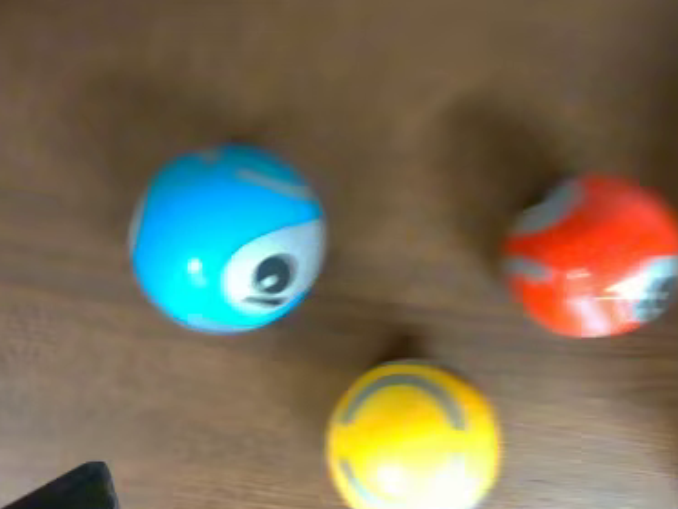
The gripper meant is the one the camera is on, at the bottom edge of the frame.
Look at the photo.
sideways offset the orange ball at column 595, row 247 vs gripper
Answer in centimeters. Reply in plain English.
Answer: Centering the tool tip on the orange ball at column 595, row 247 calls for a sideways translation of 6.2 cm to the right.
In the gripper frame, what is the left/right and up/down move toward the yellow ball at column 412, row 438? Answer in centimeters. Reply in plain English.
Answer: Aligning the claw with the yellow ball at column 412, row 438 in the gripper's own frame takes 0.2 cm to the right and 5.4 cm down.
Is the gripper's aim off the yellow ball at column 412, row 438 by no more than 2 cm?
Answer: no
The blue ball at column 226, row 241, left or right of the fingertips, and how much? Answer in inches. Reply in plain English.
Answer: To be in line with the blue ball at column 226, row 241, the fingertips should slide 2.1 in to the left.
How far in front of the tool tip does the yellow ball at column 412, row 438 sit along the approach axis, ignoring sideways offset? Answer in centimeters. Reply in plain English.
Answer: Counting only the direction the gripper points, the yellow ball at column 412, row 438 is ahead of the jaw tips by 7.5 cm.
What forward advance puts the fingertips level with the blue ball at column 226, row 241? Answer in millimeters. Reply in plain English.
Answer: The remaining forward travel before the fingers are even with the blue ball at column 226, row 241 is 90 mm.
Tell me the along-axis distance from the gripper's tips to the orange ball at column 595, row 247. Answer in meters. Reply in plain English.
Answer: To be level with the orange ball at column 595, row 247, the gripper must still advance 0.109 m.
